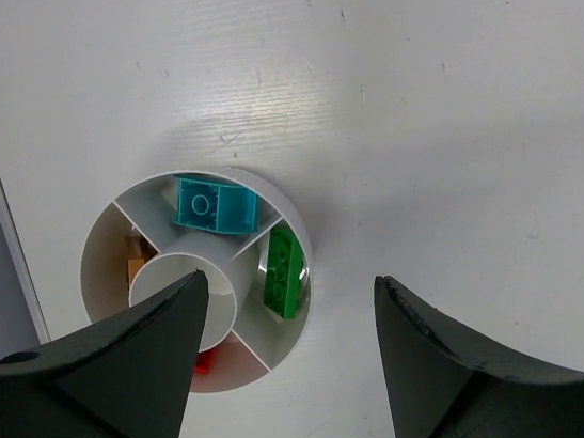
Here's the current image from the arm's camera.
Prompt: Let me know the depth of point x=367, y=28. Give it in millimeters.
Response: 314

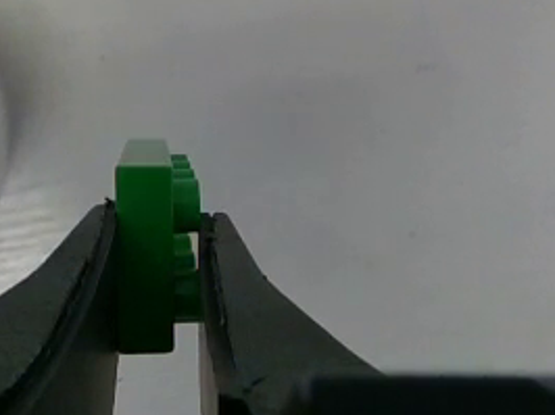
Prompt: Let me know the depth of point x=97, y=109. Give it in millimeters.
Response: 342

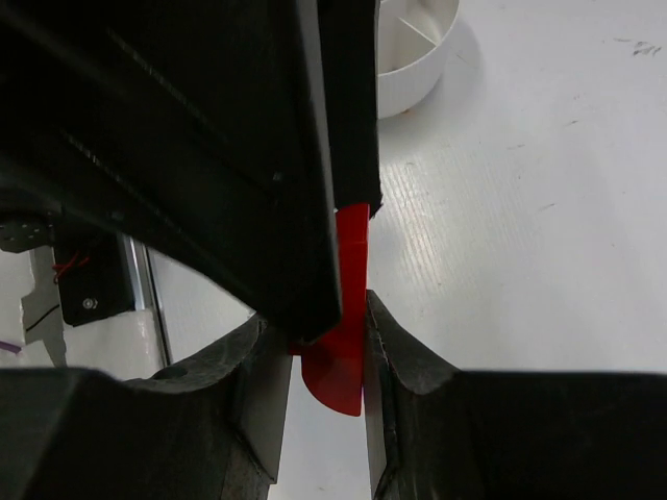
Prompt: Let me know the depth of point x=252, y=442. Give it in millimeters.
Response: 84

